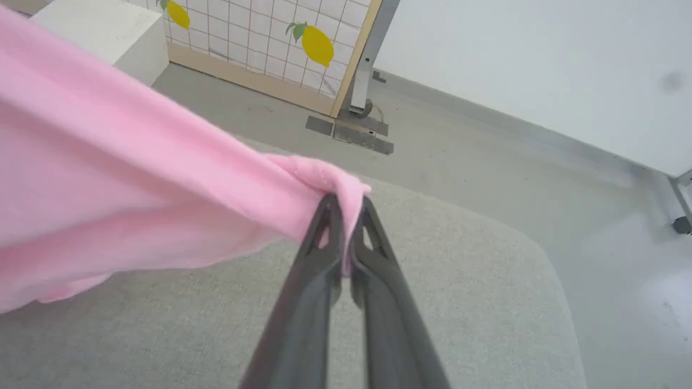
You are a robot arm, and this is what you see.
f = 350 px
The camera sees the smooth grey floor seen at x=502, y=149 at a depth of 1.114 metres.
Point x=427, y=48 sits 0.935 metres from the camera.
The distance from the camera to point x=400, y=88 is 1.084 metres.
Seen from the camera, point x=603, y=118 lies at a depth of 1.029 metres.
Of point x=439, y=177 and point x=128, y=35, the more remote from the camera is point x=439, y=177.
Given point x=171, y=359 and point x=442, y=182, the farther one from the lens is point x=442, y=182.
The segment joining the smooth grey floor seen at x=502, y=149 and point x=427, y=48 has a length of 0.413 metres.
